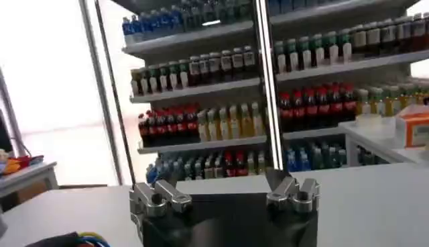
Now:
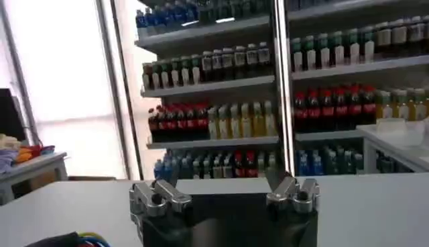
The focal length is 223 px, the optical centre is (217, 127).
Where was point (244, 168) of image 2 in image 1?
[235, 168]
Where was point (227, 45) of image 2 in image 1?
[213, 49]
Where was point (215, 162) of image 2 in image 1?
[206, 163]
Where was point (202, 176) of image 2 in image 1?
[194, 178]
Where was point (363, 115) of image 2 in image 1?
[344, 112]
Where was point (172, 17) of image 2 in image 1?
[158, 24]
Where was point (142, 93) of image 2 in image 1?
[131, 99]
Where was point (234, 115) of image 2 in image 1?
[223, 117]
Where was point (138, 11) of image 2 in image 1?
[124, 18]
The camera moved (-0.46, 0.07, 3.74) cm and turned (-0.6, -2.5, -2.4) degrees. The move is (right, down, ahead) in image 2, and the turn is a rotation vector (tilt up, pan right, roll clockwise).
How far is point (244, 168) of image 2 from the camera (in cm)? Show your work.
Same point in image 1: (235, 168)
Lens distortion: small
With the camera's turn undone = (235, 168) rotated by (0.6, 2.5, 2.4) degrees = (243, 167)
Parallax in x = 243 - 244 = -1 px, too small to triangulate
Depth: about 140.9 cm
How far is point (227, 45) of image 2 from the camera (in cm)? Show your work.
Same point in image 1: (213, 49)
Lens distortion: small
With the camera's turn undone = (213, 49) rotated by (0.6, 2.5, 2.4) degrees = (226, 46)
Parallax in x = 226 - 227 = -1 px, too small to triangulate
Depth: about 159.3 cm
